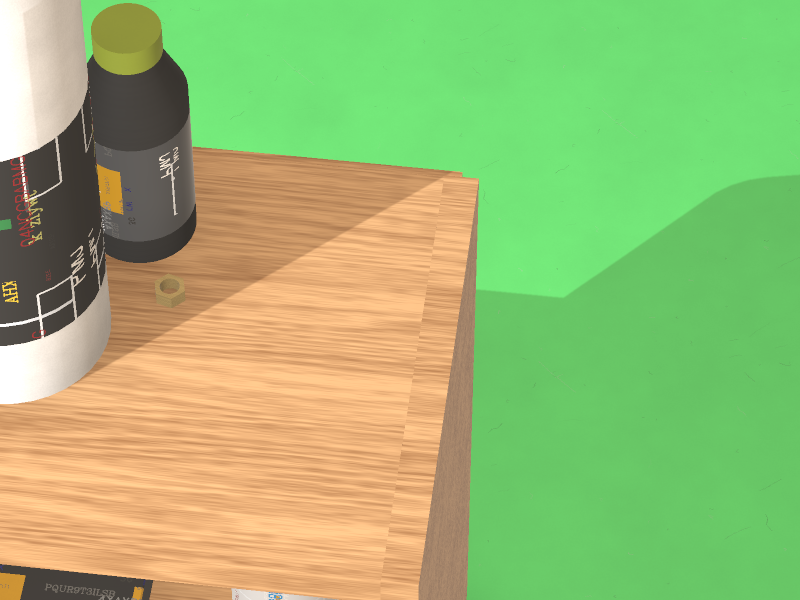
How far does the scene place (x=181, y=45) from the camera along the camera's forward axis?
6.935 feet

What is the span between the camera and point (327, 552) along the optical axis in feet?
4.820

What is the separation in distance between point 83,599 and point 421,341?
0.343m

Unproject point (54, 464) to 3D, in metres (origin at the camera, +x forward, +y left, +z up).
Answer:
(1.498, 0.148, -0.070)

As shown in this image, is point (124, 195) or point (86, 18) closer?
point (124, 195)

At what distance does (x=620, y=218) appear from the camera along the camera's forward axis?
6.648 ft

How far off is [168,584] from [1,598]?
0.091 metres

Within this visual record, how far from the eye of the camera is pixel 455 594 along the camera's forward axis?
174.5cm

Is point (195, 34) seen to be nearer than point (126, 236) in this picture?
No

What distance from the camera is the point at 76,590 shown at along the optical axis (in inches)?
71.21

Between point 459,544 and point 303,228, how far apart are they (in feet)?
0.750

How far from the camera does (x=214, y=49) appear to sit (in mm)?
2112

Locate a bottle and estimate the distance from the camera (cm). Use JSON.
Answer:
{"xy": [140, 137], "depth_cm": 150.7}

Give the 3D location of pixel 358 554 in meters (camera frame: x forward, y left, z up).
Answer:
(1.469, 0.017, -0.106)

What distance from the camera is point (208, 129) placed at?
81.50 inches

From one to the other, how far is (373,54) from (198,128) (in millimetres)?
119

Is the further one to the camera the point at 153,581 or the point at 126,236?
the point at 153,581

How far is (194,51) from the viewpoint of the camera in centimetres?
211.1
